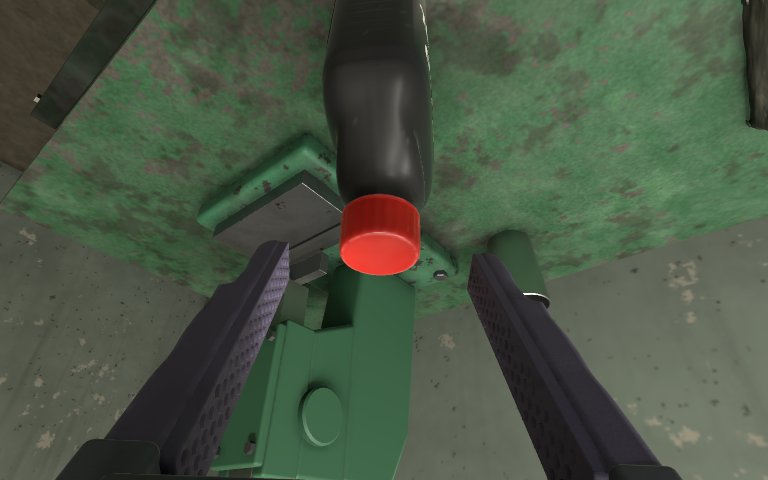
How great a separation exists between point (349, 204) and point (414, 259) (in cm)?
4.1

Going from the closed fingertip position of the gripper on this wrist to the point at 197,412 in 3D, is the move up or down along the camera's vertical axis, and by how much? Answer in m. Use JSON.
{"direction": "down", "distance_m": 0.023}

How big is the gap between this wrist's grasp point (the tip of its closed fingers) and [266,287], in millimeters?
52

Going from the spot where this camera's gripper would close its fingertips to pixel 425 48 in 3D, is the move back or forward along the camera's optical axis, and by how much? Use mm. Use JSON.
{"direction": "forward", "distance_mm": 47}

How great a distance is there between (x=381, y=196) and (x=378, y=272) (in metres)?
0.04

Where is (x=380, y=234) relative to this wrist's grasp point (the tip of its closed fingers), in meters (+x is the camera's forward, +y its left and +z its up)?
(0.014, 0.000, 0.013)

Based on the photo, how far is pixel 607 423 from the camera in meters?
0.08

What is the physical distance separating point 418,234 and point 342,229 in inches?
1.41

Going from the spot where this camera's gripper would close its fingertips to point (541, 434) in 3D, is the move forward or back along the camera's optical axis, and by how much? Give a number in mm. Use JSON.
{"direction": "back", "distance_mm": 73}

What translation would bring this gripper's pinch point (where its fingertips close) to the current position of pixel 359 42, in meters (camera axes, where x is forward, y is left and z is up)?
(0.030, 0.010, 0.105)

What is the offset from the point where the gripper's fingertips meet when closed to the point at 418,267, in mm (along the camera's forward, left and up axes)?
(409, -50, -28)

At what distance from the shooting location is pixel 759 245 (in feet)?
2.15

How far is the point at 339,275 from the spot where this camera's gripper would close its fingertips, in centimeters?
39.3

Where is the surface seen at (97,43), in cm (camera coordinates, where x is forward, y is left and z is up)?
(50.5, 35.0, 24.0)

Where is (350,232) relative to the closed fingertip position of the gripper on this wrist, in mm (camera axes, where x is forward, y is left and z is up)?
(19, 14, 14)

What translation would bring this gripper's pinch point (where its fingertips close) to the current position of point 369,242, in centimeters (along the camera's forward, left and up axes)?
(2.0, 0.5, 0.9)

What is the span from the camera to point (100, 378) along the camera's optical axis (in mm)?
1416

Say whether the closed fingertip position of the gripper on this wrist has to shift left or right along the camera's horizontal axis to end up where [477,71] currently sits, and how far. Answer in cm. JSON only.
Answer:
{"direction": "right", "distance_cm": 8.4}

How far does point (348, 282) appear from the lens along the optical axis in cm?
53.2

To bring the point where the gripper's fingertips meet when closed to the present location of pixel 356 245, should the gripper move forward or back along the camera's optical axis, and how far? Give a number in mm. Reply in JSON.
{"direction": "forward", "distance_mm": 22}
